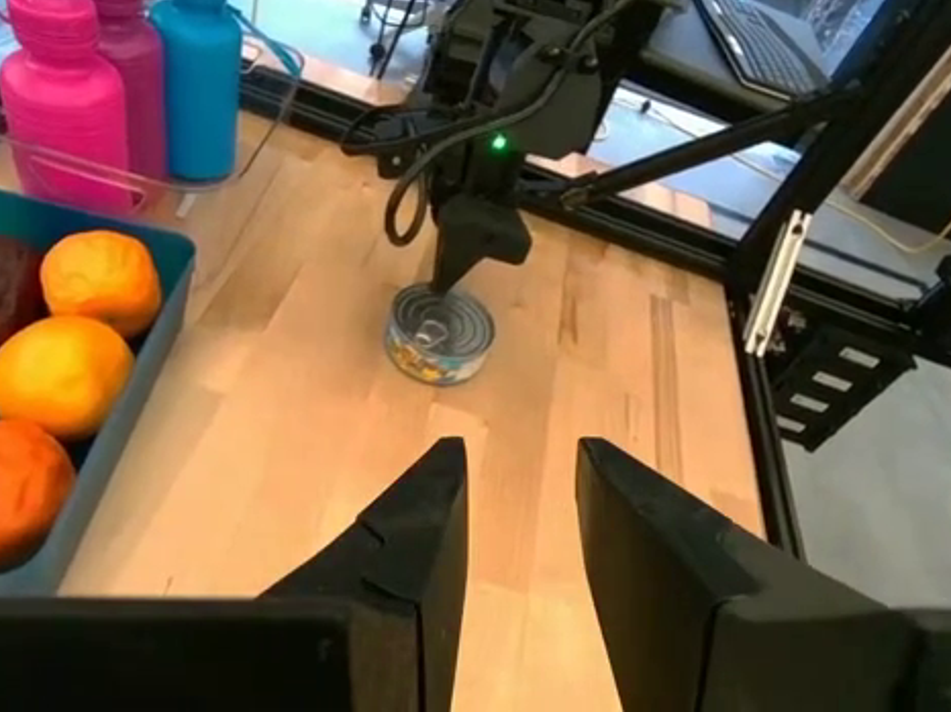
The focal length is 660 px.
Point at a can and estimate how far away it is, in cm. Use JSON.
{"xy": [439, 335], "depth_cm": 52.5}
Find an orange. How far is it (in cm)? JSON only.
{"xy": [64, 364], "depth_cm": 38.4}
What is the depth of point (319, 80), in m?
0.805
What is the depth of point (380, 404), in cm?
48.8
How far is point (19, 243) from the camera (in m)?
0.452
